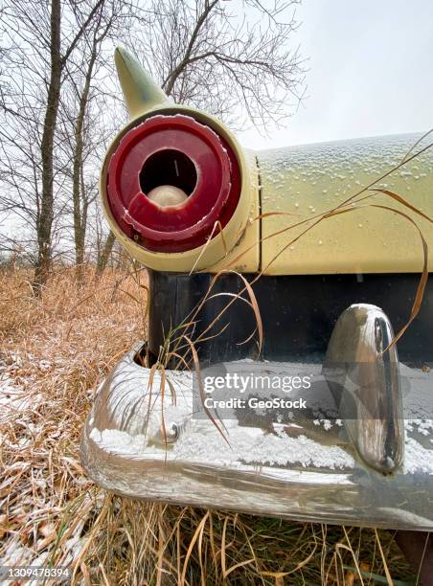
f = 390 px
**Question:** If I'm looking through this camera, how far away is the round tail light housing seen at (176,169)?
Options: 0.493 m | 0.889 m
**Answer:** 0.493 m

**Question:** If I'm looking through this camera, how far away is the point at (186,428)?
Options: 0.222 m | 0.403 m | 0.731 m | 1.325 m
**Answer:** 0.403 m

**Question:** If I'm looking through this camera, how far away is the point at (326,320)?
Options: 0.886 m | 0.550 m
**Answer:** 0.550 m

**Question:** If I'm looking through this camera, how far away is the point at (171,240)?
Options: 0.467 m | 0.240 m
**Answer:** 0.467 m

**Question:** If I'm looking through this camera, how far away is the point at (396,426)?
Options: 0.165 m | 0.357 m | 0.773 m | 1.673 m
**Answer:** 0.357 m

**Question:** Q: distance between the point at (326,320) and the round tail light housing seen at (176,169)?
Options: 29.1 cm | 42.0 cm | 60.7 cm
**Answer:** 29.1 cm

